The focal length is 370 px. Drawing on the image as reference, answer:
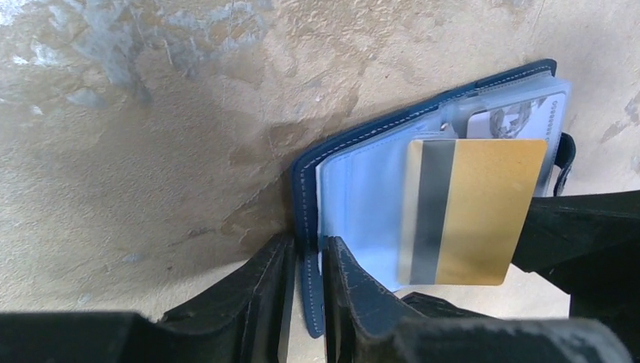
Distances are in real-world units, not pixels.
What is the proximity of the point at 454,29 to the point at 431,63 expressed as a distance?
1.7 centimetres

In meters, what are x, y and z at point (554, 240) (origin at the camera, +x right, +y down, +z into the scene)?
(0.106, 0.026, 0.163)

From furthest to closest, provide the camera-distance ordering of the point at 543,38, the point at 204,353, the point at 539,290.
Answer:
the point at 539,290, the point at 543,38, the point at 204,353

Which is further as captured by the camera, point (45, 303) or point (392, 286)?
point (392, 286)

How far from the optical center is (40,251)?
0.108 m

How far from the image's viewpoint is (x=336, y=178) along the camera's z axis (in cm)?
14.2

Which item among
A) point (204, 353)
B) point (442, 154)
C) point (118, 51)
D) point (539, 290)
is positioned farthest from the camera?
point (539, 290)

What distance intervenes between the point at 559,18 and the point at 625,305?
0.451 ft

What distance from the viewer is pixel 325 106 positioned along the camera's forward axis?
135mm

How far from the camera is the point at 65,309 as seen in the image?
0.118m

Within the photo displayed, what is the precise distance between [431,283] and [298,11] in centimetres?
14.1

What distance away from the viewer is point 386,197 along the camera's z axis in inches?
6.17

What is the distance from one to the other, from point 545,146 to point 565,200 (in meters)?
0.034

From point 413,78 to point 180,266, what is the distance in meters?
0.115

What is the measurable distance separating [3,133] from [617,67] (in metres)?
0.306

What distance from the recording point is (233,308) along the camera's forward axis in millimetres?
76

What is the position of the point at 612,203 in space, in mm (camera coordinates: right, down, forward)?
(120, 9, 149)

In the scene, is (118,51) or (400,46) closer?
(118,51)

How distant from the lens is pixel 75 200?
0.107 meters

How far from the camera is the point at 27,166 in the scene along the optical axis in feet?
0.321

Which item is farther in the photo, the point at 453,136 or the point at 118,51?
the point at 453,136

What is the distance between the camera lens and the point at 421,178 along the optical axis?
15.5cm

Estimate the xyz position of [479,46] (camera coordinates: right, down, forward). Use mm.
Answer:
(70, -59, 161)
